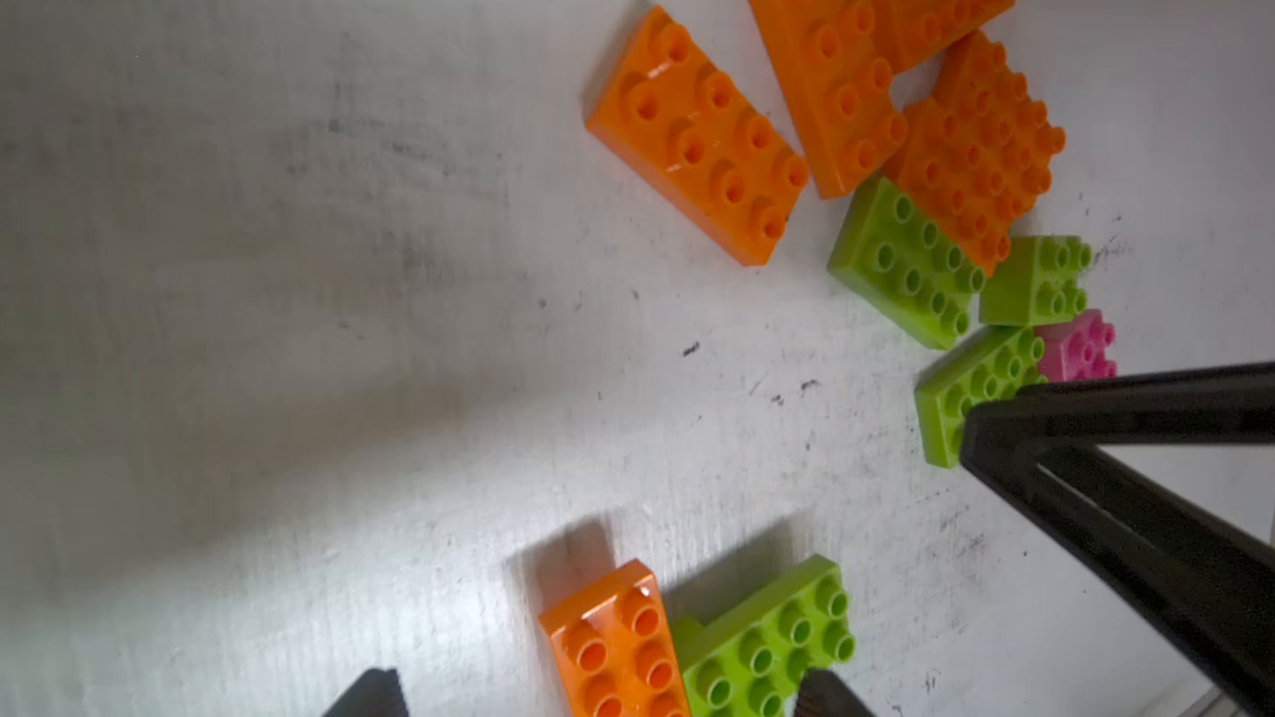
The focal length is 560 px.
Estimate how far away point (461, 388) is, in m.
0.14
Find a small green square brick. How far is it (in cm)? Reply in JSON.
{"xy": [989, 369], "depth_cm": 21.8}
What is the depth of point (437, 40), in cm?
12.5
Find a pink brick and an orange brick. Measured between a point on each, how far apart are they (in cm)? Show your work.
Pink brick: pixel (1078, 341), depth ~ 22.2 cm
Orange brick: pixel (672, 116), depth ~ 14.3 cm
Gap across the image ~ 17.9 cm
Depth gap = 22.2 - 14.3 = 7.9 cm
Distance = sqrt(gap across the image**2 + depth gap**2) = sqrt(17.9**2 + 7.9**2) = 19.6 cm
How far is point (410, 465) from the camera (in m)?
0.13
